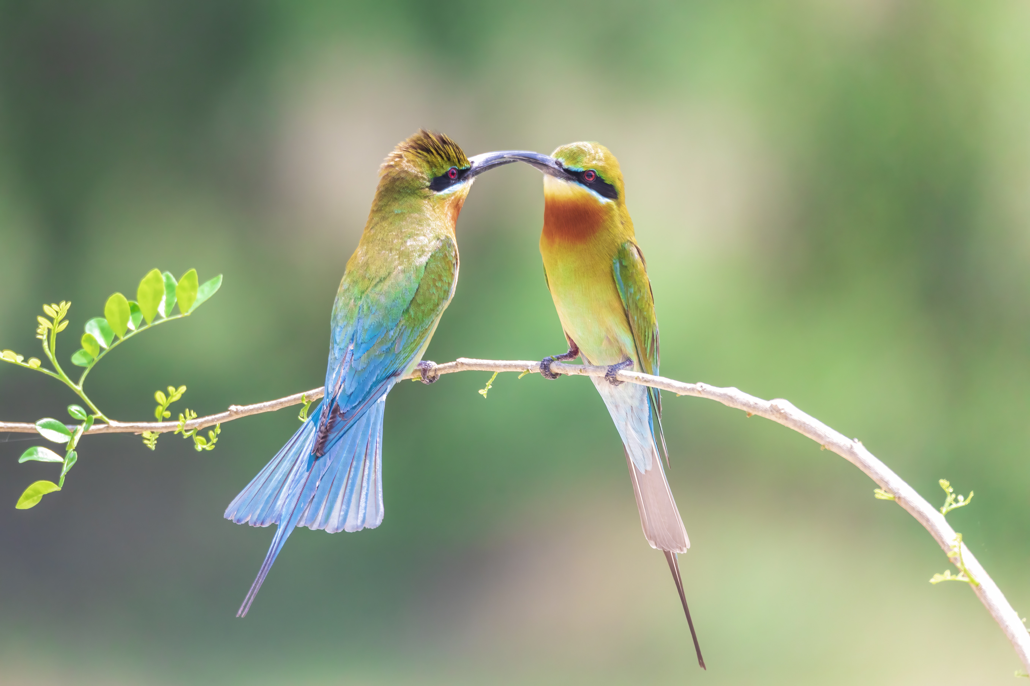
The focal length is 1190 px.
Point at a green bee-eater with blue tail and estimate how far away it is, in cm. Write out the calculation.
Pixel: (370, 349)
Opposite edges: (238, 616), (452, 143)
Size in pixels = √((452 - 238)² + (616 - 143)²) = 519 px
Real size ≈ 24.2 cm
Distance from the camera = focal length · real size / size in pixels = 1190 · 24.2 / 519 = 55.5 cm
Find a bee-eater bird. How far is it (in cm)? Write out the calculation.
Pixel: (609, 320)
Opposite edges: (567, 147), (703, 665)
Size in pixels = √((703 - 567)² + (665 - 147)²) = 536 px
Real size ≈ 27.2 cm
Distance from the camera = focal length · real size / size in pixels = 1190 · 27.2 / 536 = 60.4 cm
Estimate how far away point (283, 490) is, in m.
0.518
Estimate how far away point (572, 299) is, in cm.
60.6
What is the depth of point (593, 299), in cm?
60.6
